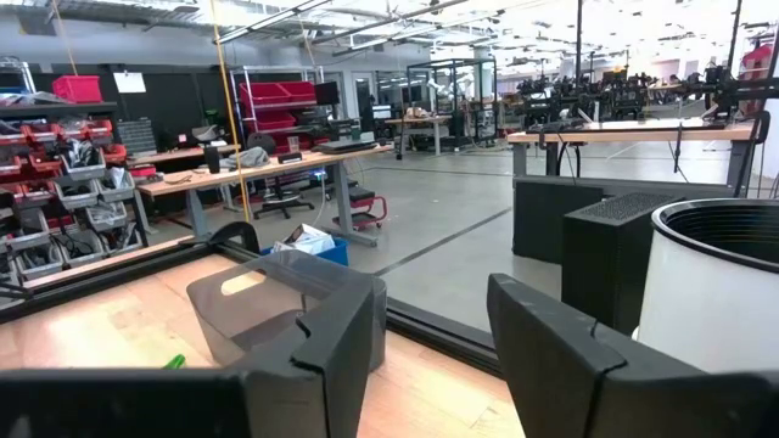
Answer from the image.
the bin seen at (x=250, y=299) sideways correction (cm) ... left 18.2
the white cylinder seen at (x=710, y=310) sideways correction (cm) ... right 9.3
fingers-to-bin seen at (x=250, y=299) vertical offset, gripper frame (cm) ... down 19.7
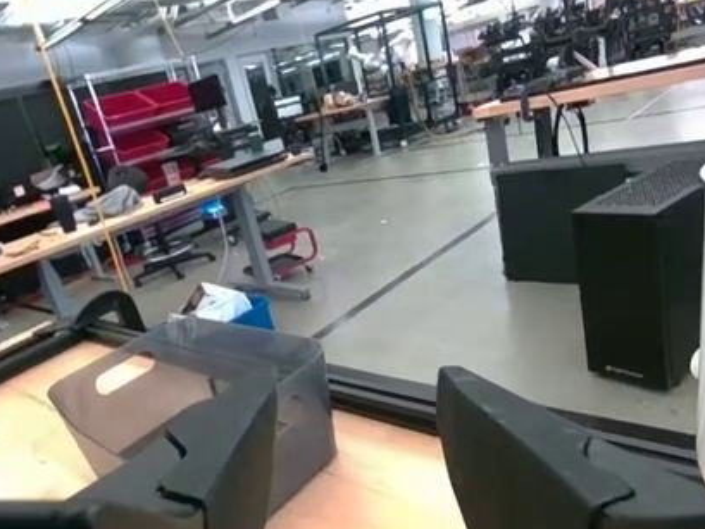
the bin seen at (x=178, y=367) sideways correction (cm) ... left 12.3
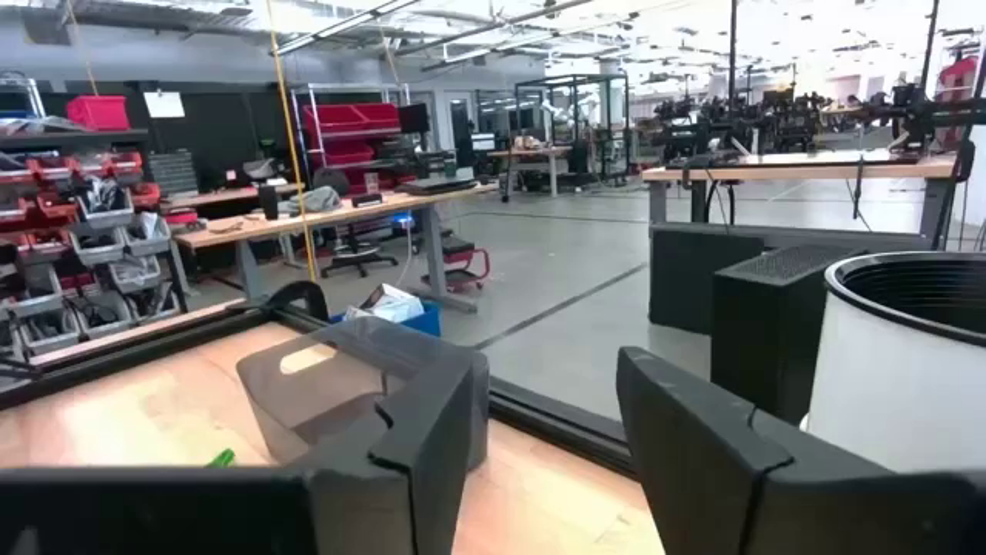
the white cylinder seen at (x=898, y=393) sideways correction (cm) ... right 9.3
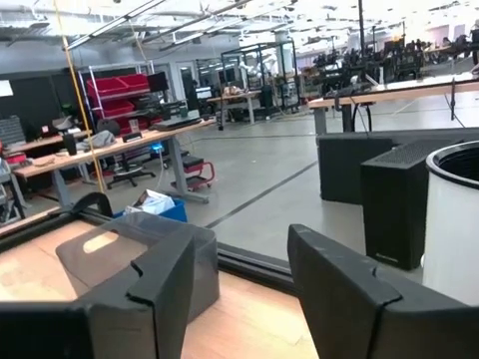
the dark grey bin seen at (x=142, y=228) sideways correction (cm) ... left 11.6
